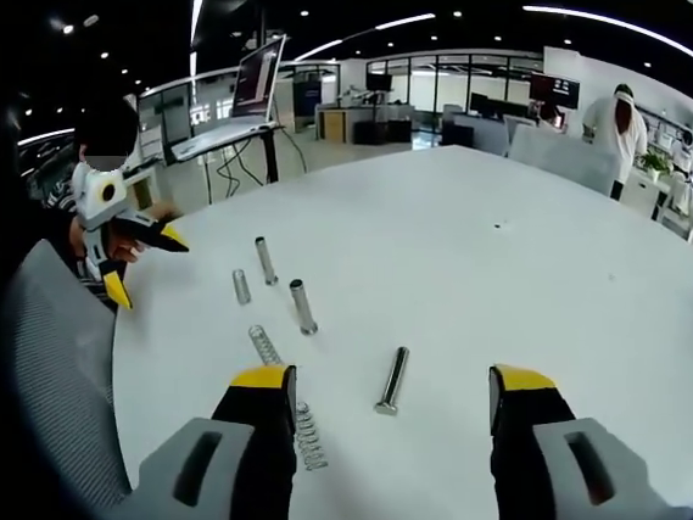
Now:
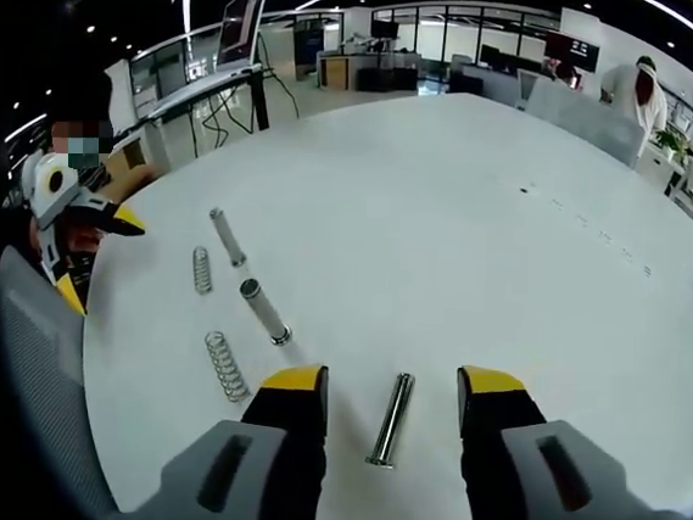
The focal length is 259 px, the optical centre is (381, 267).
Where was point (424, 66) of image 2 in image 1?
[417, 117]
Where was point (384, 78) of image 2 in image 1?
[379, 131]
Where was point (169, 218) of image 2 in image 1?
[201, 248]
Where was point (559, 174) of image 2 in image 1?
[533, 210]
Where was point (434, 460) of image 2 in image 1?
[427, 408]
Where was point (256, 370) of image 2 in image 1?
[290, 355]
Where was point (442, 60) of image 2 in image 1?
[434, 110]
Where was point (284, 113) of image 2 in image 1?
[290, 166]
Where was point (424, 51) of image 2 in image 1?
[417, 103]
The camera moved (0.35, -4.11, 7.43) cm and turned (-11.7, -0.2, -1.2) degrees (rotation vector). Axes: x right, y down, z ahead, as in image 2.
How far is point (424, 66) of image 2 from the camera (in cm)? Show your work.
Match in image 1: (417, 117)
Lens distortion: too large to triangulate
Depth by eye ≈ 363.9 cm
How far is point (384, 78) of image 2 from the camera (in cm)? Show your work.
Match in image 1: (379, 131)
Lens distortion: too large to triangulate
Depth by eye ≈ 349.1 cm
